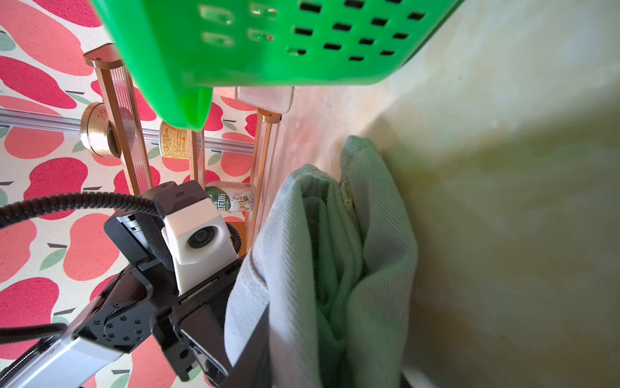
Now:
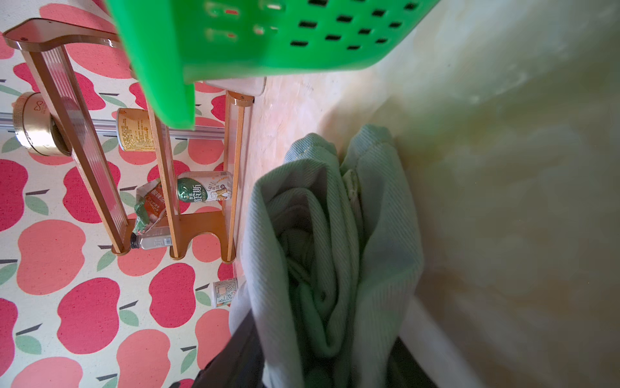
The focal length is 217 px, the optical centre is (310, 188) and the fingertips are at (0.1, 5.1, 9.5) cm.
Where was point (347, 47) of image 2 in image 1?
[349, 58]
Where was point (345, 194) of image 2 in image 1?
[342, 203]
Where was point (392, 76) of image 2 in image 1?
[403, 92]
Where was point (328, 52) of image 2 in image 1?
[329, 62]
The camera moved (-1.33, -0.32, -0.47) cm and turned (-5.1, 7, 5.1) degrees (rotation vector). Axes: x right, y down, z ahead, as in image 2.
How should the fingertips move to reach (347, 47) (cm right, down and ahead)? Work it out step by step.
Same point in image 1: (349, 58)
Lens distortion: small
Without the rotation = (349, 58) rotated by (5.1, -7, -5.1) degrees = (311, 30)
Parallax in x = 311 - 347 = -36 px
Pixels from centre = 311 - 310 = 1 px
Depth = (focal length * move right - pixels from centre * move ahead) / parallax = (217 * (-1.33) - 1 * (-0.47)) / (-36) = (-288.61 - (-0.47)) / (-36) = -288.14 / (-36) = 8.0 cm
Right of the camera ≈ 1.4 cm
Down from the camera ≈ -4.9 cm
From the fingertips = (right, down, depth) - fingertips = (1.4, -4.9, 8.0) - (0.1, 5.1, 9.5) = (1.3, -10.0, -1.5) cm
Between the fingers? no
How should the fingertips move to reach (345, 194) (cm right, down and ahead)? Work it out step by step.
Same point in image 1: (342, 203)
Lens distortion: small
Without the rotation = (342, 203) rotated by (5.1, -7, -5.1) degrees = (316, 182)
Parallax in x = 316 - 345 = -29 px
Pixels from centre = 316 - 310 = 6 px
Depth = (focal length * move right - pixels from centre * move ahead) / parallax = (217 * (-1.33) - 6 * (-0.47)) / (-29) = (-288.61 - (-2.82)) / (-29) = -285.79 / (-29) = 9.9 cm
Right of the camera = (x - centre x) * depth / focal length = (345 - 310) * 9.9 / 217 = 1.6 cm
Down from the camera = (y - centre y) * depth / focal length = (194 - 188) * 9.9 / 217 = 0.3 cm
From the fingertips = (right, down, depth) - fingertips = (1.6, 0.3, 9.9) - (0.1, 5.1, 9.5) = (1.5, -4.8, 0.4) cm
Between the fingers? no
